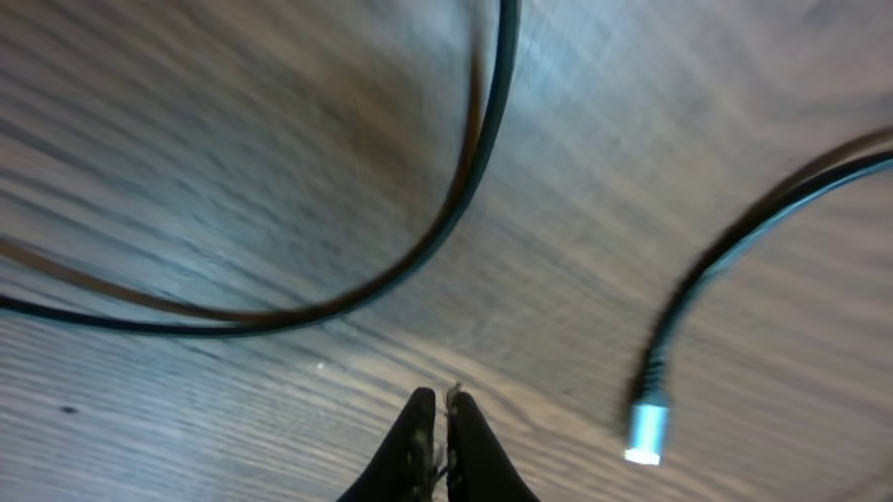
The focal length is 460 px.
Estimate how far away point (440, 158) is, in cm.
9.6
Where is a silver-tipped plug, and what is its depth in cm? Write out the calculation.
Location: (649, 416)
Endpoints: (629, 424), (665, 430)
Size in the image = √((665 − 629)² + (430 − 424)²) = 36 px
Actual size ≈ 1.2 cm
Depth = focal length × actual size ÷ size in the image = 460 × 1.2 ÷ 36 = 15.3 cm
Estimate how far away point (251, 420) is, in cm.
13.0
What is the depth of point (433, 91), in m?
0.09
